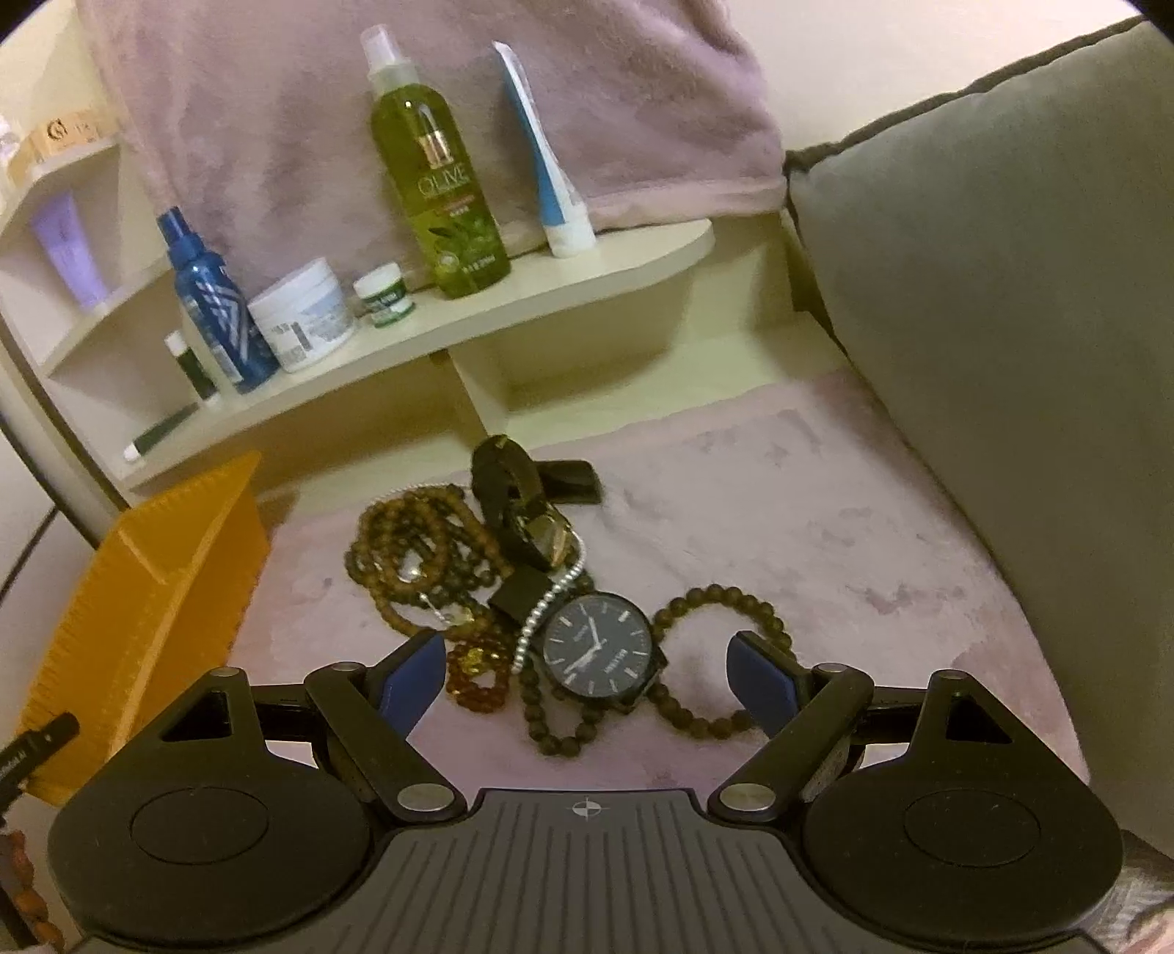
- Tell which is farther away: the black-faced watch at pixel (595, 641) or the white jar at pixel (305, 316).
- Farther: the white jar
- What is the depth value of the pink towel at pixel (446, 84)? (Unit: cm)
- Close to 25.2 cm.
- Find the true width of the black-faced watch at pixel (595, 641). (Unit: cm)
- Maybe 4.5 cm.
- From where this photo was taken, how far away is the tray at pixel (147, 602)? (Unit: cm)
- I'd estimate 37.0 cm.
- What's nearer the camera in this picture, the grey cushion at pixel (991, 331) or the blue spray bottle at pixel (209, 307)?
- Should be the grey cushion.
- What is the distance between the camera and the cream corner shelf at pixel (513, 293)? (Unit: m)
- Estimated at 0.289 m.
